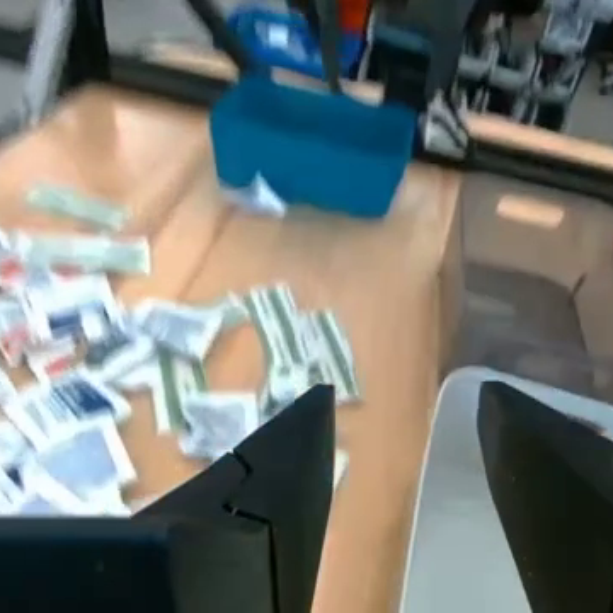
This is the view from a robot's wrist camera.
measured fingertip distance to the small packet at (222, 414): 24.4 cm.
